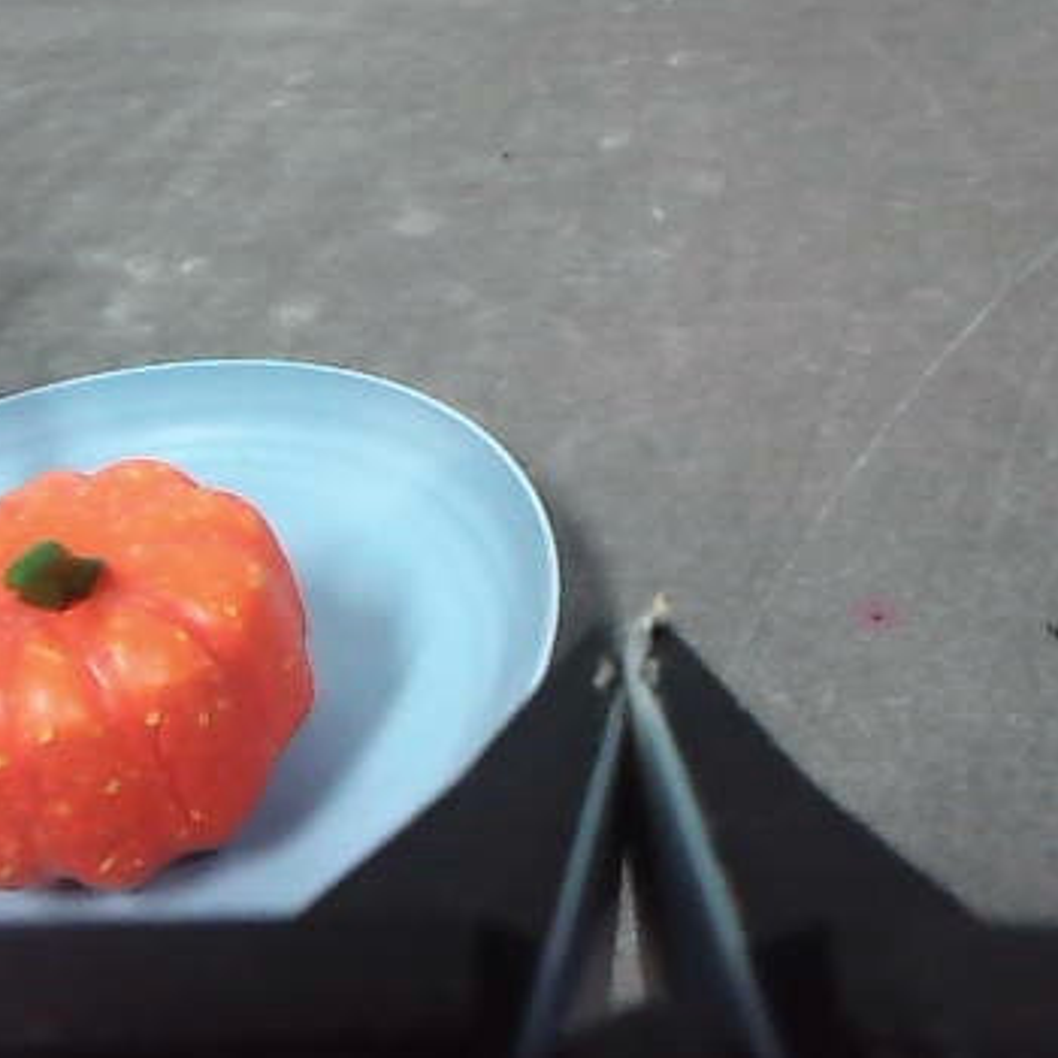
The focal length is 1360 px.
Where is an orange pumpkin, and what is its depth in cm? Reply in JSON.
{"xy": [77, 687], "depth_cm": 22.5}
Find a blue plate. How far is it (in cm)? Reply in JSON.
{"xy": [412, 527], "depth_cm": 32.7}
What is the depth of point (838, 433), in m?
0.351
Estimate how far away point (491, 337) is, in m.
0.404
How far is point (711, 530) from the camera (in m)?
0.325
